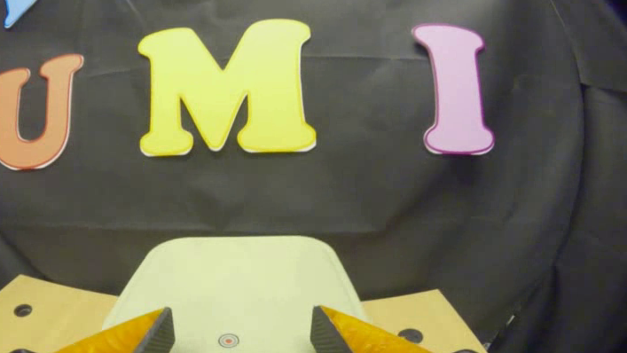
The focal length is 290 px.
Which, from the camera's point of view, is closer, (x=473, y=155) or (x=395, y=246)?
(x=473, y=155)

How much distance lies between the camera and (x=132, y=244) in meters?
0.51

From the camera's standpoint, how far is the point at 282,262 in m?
0.27

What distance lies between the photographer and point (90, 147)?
17.91 inches

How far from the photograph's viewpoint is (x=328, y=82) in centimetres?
51.5

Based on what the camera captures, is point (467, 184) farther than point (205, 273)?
Yes

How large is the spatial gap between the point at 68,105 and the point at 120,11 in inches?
10.72

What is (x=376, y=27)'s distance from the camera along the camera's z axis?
493 mm

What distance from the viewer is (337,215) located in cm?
55.8

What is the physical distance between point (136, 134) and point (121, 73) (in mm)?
159

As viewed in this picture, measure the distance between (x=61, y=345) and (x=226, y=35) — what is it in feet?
2.64

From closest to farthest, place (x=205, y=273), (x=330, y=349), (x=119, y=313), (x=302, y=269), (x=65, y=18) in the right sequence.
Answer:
1. (x=330, y=349)
2. (x=119, y=313)
3. (x=205, y=273)
4. (x=302, y=269)
5. (x=65, y=18)

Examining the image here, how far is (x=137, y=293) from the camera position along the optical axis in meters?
0.19

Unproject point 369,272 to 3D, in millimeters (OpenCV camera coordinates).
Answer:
(136, 242, 605)

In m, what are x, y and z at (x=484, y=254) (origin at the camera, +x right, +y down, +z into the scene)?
(0.459, 0.212, 0.609)

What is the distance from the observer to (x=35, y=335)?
0.27 metres

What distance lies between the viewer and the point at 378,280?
0.61 metres

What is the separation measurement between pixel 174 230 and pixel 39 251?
0.43m

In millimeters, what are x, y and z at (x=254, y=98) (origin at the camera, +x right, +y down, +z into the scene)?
(-104, -169, 509)

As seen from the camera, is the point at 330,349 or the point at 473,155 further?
the point at 473,155

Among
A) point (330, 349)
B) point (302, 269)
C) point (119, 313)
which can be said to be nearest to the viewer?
point (330, 349)

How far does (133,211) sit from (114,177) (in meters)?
0.09

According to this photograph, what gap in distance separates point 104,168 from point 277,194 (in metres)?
0.37
